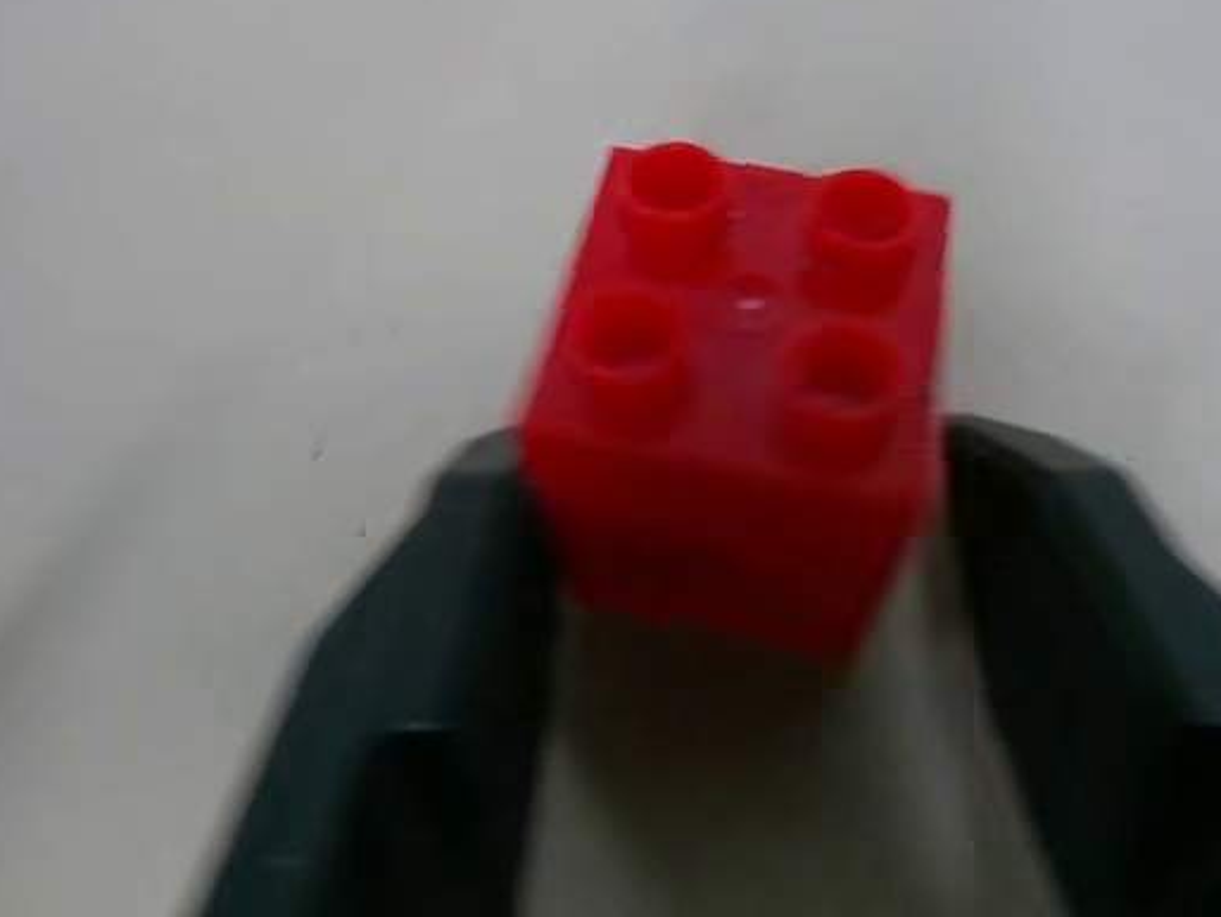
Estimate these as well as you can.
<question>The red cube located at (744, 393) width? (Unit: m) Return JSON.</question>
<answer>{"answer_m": 0.032}</answer>
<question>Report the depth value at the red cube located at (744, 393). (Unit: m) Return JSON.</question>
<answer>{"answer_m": 0.075}</answer>
